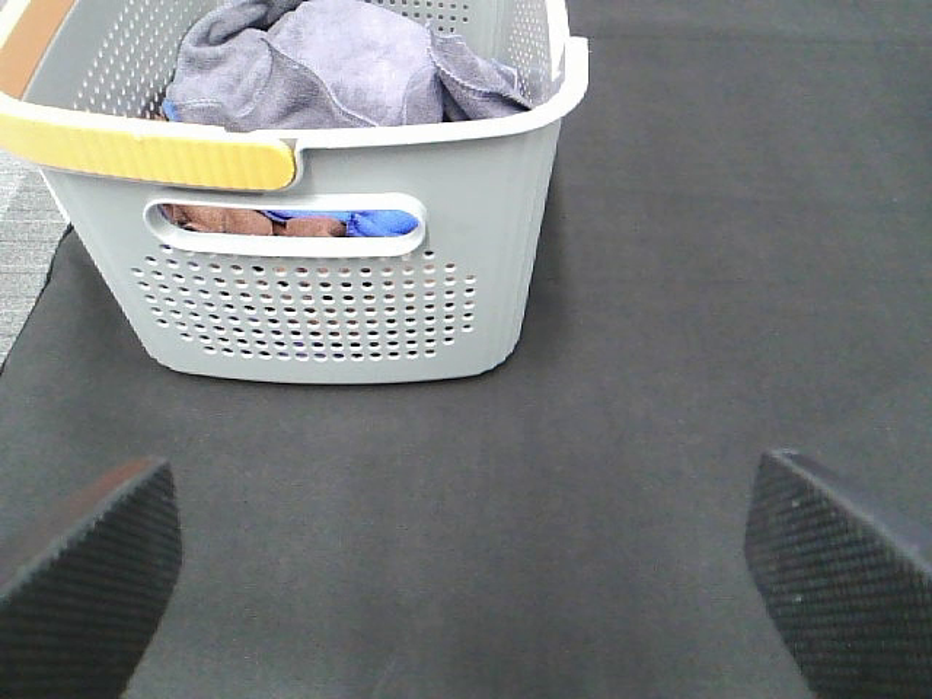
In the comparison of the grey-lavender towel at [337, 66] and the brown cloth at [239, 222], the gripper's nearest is the brown cloth.
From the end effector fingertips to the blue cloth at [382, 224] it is thirteen inches.
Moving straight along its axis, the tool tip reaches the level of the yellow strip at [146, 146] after seven inches.
